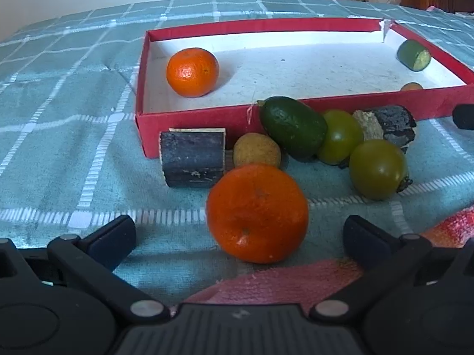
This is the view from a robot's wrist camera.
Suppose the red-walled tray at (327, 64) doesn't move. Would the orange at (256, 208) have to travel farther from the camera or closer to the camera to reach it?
farther
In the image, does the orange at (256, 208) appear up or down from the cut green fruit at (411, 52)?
down
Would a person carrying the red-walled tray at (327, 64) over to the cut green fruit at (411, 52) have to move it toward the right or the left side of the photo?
right
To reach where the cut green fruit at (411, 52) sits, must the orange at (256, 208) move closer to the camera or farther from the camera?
farther
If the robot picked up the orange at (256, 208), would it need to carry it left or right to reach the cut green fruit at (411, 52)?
right
